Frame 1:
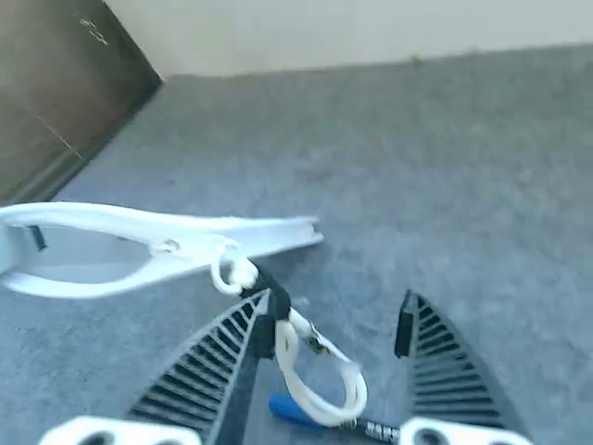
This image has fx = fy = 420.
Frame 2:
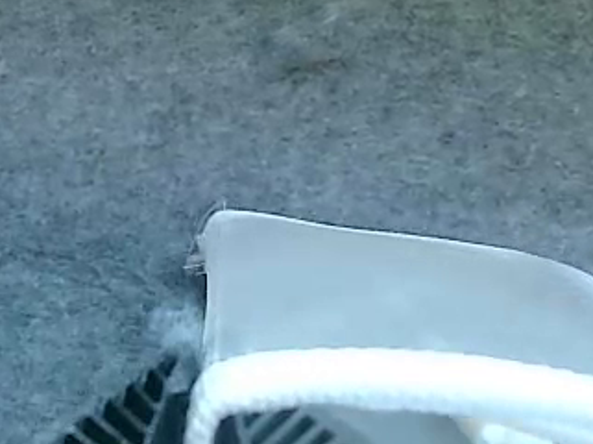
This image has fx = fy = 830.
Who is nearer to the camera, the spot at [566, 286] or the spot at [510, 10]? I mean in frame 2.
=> the spot at [566, 286]
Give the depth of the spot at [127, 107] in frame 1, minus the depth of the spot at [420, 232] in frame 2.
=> 40.2 centimetres
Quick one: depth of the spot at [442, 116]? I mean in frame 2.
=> around 34.2 centimetres
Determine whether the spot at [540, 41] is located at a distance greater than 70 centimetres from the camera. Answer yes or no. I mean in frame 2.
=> no
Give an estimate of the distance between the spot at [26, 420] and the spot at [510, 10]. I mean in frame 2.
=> around 25.8 centimetres
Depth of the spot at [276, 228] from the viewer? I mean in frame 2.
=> around 30.6 centimetres
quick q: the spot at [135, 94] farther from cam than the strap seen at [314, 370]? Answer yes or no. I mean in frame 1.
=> yes
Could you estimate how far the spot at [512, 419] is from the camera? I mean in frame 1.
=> around 7.9 centimetres
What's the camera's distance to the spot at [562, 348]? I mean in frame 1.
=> around 23.2 centimetres
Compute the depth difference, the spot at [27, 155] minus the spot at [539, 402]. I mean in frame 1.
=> around 40.0 centimetres
